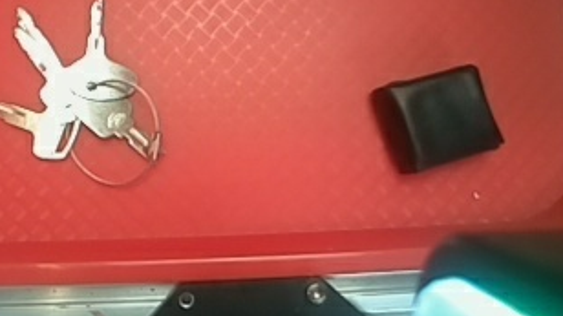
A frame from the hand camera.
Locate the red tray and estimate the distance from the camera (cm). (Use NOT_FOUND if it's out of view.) (194,212), 29.2 cm
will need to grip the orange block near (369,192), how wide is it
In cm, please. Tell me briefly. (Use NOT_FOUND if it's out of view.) NOT_FOUND
